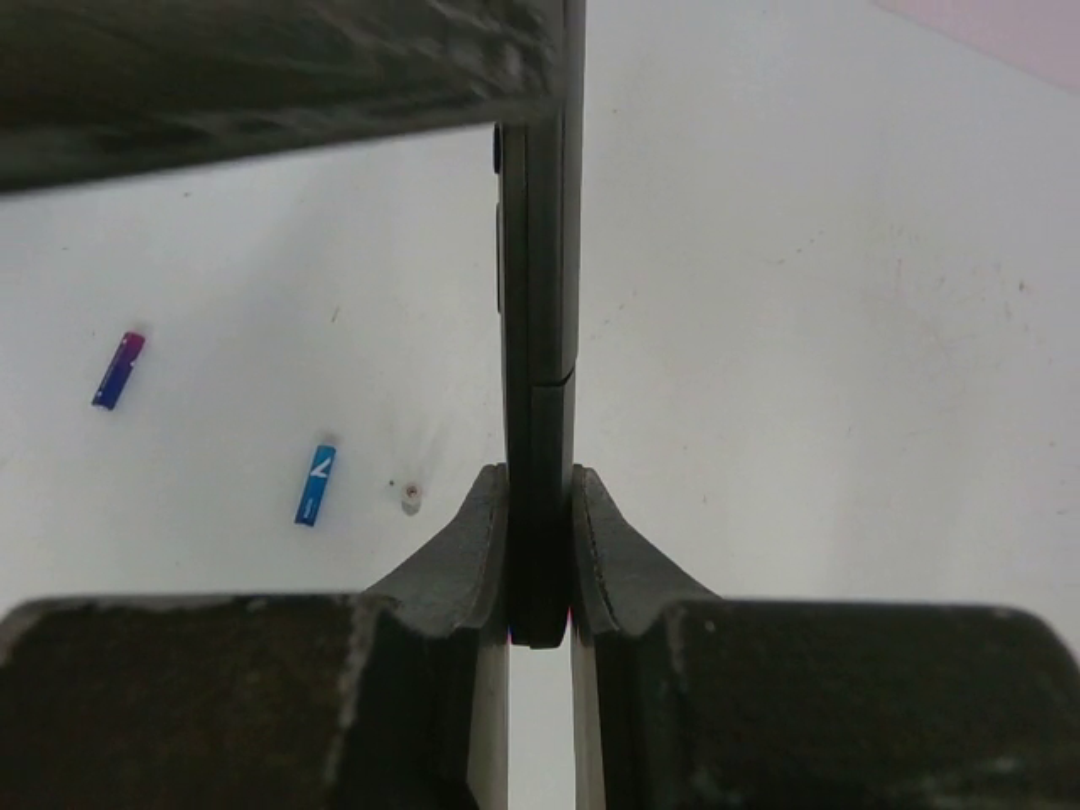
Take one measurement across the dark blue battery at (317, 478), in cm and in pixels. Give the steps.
Real span ≈ 4.2 cm
Opposite edges: (304, 524), (327, 446)
Apparent span = √((327 - 304)² + (524 - 446)²) = 81 px
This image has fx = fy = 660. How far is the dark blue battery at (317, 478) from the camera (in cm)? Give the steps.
Depth = focal length × real span / apparent span = 660 × 4.2 / 81 = 34.2 cm
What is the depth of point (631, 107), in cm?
48.3
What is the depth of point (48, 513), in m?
0.325
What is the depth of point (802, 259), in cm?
47.0
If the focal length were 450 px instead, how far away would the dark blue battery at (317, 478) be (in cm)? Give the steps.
Depth = focal length × real span / apparent span = 450 × 4.2 / 81 = 23.3 cm
